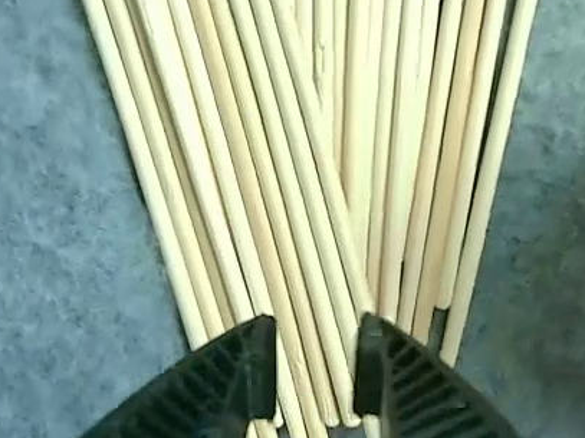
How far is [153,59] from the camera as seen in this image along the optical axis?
0.613ft

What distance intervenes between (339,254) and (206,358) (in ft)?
0.278

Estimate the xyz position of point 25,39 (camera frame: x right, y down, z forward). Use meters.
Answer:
(-0.076, -0.051, 0.187)

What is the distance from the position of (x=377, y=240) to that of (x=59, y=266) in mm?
93

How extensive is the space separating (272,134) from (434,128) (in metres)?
0.049

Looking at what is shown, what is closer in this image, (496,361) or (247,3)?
(247,3)

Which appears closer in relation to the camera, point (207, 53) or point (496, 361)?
point (207, 53)

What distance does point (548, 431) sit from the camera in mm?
207

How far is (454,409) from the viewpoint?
0.322 feet

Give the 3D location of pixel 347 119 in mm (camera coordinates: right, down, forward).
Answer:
(16, -29, 190)

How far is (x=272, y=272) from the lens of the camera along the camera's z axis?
18.9 cm

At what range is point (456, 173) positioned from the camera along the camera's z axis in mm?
196

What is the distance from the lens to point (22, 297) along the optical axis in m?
0.190

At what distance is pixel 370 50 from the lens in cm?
18.9

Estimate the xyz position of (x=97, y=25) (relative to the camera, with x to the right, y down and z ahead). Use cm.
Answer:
(-5.5, -5.4, 18.4)

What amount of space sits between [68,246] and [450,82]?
123 mm

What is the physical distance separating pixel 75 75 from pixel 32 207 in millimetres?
40

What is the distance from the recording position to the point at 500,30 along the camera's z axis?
19.7 cm

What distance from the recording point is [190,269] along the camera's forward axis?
0.190 meters
